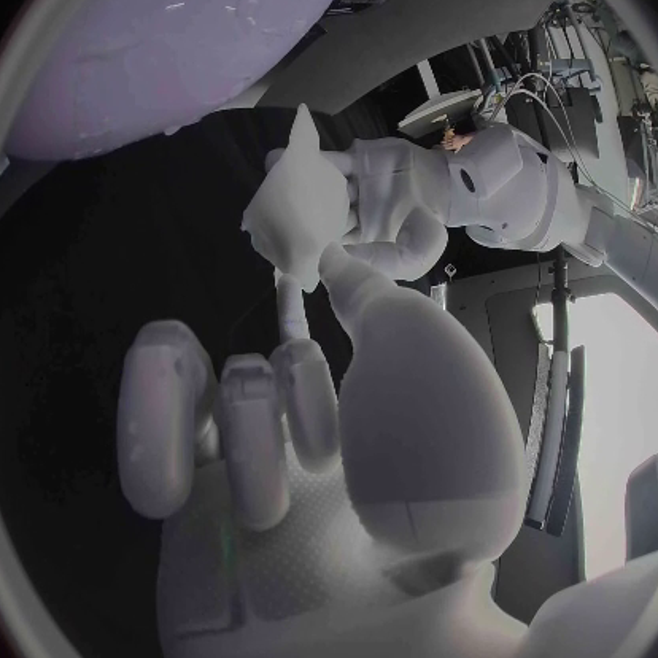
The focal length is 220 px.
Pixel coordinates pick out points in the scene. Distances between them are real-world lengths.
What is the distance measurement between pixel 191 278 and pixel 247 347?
8.95 inches

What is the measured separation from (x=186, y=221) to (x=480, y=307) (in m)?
2.551

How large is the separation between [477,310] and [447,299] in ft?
1.597

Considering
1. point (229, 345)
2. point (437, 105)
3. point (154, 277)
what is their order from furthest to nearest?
point (437, 105), point (229, 345), point (154, 277)

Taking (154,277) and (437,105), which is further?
(437,105)

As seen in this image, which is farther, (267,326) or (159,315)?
(267,326)

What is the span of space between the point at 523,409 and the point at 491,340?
0.692m

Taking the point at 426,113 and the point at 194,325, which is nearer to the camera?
the point at 194,325

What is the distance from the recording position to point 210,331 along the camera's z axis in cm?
53.7

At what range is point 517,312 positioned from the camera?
162.3 cm

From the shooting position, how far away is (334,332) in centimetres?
91.3

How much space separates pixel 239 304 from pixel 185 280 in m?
0.171

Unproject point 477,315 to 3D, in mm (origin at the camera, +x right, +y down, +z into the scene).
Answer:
(1587, -123, 1946)

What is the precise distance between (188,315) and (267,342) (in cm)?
26.3

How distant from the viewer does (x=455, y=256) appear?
2.497 m

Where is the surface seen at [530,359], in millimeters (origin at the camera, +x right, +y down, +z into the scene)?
(1611, 194, 1241)

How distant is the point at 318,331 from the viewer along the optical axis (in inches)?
33.76

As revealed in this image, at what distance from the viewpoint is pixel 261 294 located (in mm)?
677

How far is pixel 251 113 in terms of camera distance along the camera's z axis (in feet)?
2.150

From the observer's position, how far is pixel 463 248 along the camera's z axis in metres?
2.400

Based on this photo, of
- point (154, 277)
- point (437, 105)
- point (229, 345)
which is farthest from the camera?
point (437, 105)

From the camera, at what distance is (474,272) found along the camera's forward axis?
2.438 m

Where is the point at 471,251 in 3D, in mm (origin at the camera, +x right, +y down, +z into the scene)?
(1856, -826, 2356)
